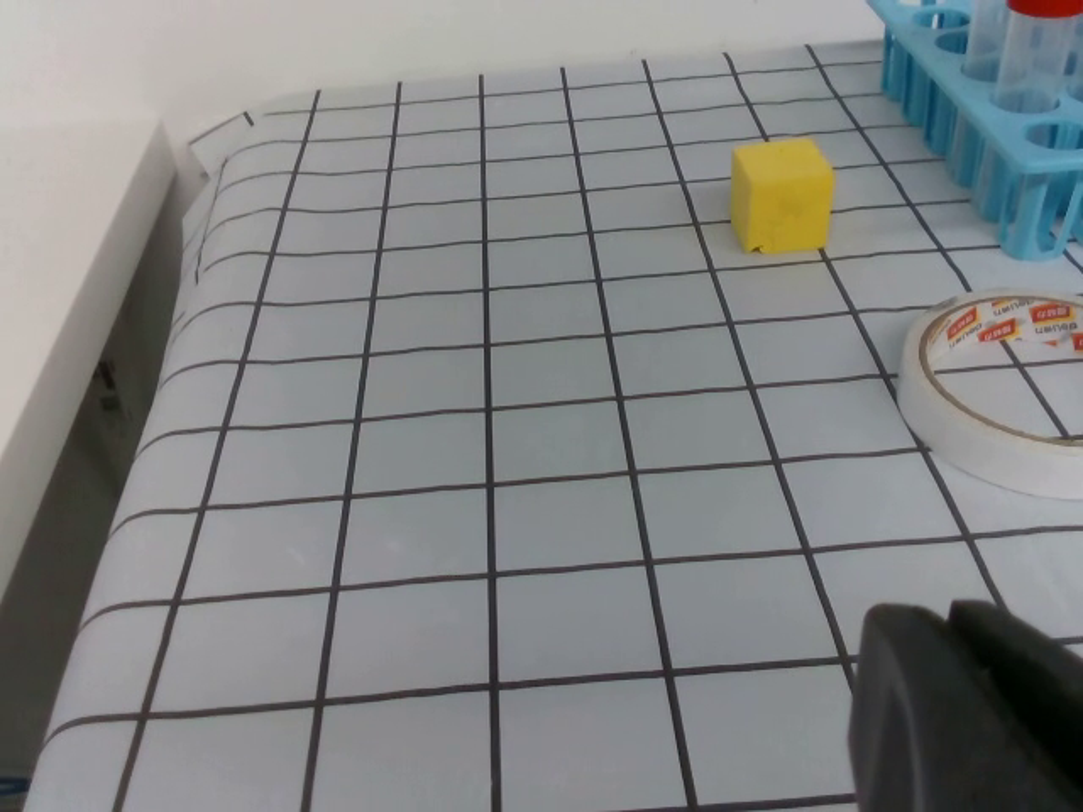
Does a 7.5 cm opening suffice to grasp the yellow cube across its width?
[A] Yes [B] No
[A] Yes
If you measured straight from the yellow cube near column 784, row 178 to the tape roll near column 1002, row 455 with a ruler, what would you get?
[A] 16 cm [B] 35 cm
[A] 16 cm
